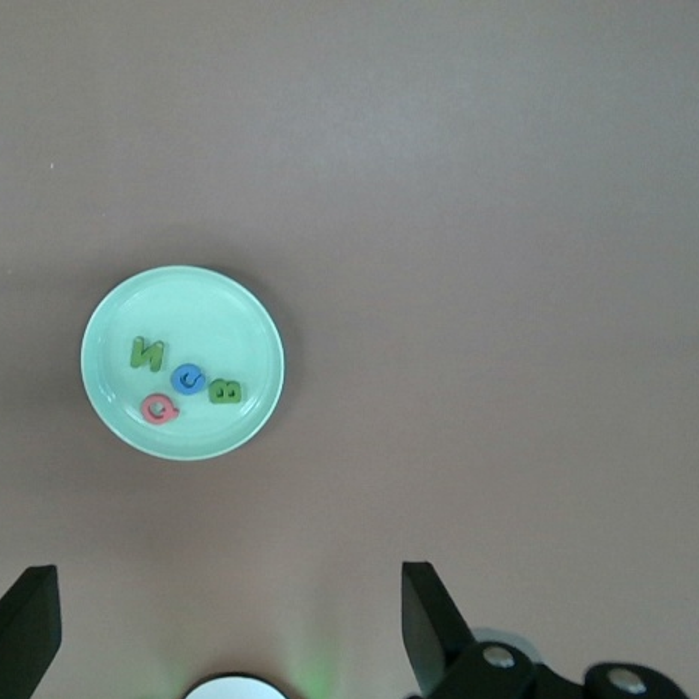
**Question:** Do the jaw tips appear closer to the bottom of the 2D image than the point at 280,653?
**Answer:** No.

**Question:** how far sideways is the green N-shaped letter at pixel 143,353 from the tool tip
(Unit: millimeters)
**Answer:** Left by 111 millimeters.

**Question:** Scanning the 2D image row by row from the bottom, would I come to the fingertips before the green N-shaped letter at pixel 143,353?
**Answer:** Yes.

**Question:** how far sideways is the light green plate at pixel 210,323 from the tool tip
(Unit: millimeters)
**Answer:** Left by 43 millimeters.

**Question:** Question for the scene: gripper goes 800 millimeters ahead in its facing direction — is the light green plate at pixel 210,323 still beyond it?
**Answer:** No.

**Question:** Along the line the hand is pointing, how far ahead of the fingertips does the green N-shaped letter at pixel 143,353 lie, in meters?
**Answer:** 0.426 meters.

